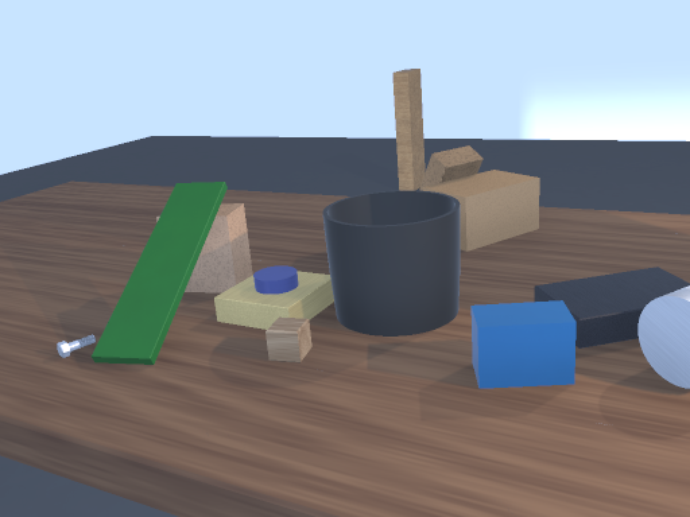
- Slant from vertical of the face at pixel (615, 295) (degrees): 90
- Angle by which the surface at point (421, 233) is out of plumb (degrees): 1
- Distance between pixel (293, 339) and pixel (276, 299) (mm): 64
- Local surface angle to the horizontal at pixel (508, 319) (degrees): 2
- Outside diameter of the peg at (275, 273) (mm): 32
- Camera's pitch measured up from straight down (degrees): 71
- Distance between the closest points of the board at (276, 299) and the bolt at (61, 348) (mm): 84
